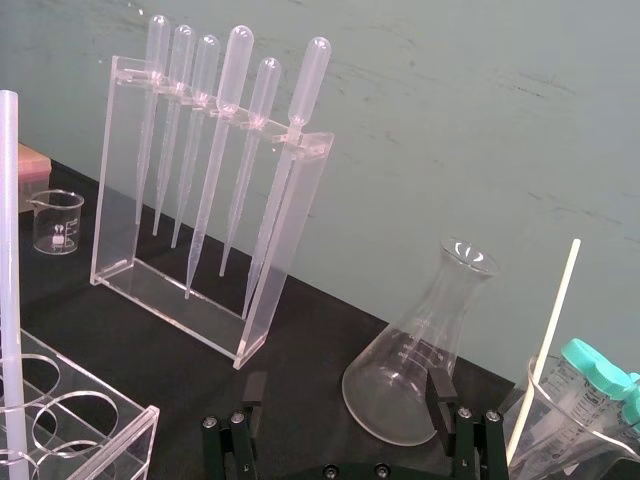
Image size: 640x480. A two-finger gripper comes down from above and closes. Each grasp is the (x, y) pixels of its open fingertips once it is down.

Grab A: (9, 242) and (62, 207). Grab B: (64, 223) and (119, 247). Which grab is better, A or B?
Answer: A

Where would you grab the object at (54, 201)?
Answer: [[15, 226], [94, 229]]

